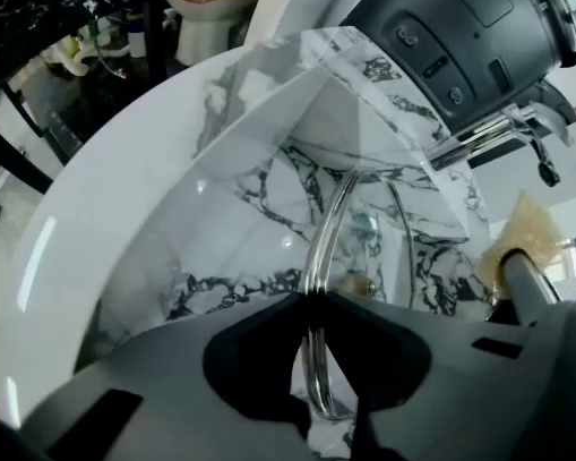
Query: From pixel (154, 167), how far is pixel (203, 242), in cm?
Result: About 16.7 cm
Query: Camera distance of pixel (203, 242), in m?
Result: About 0.187 m
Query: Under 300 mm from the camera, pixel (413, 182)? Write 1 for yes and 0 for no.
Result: 1
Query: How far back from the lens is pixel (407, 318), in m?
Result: About 0.062 m
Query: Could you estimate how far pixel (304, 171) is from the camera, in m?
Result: About 0.264 m
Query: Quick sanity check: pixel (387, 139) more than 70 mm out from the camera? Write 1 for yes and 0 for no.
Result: 1
